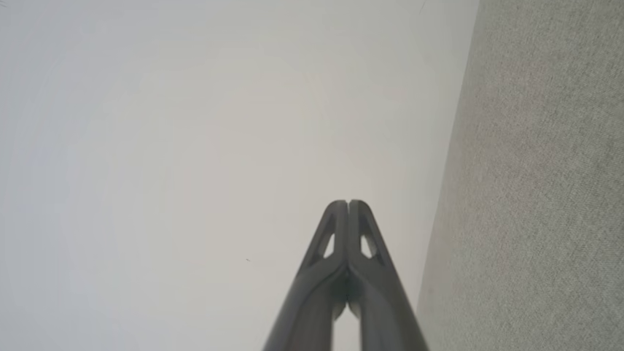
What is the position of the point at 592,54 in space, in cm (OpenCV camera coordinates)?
(13.0, -5.6, 15.4)

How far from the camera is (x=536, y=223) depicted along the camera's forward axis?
0.192 metres

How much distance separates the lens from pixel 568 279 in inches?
6.55

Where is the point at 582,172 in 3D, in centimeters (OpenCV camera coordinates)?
(12.7, -0.1, 15.8)

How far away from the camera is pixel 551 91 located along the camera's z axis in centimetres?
18.1

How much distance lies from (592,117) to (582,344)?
108 mm

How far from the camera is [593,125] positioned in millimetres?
152

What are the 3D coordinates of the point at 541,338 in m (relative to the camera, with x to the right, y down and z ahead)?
(0.126, 0.090, 0.186)

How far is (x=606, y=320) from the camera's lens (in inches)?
5.68

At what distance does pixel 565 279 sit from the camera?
0.168 m

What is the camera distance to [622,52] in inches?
5.46

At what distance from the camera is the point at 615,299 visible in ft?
0.457

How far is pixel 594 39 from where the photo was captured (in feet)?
0.502
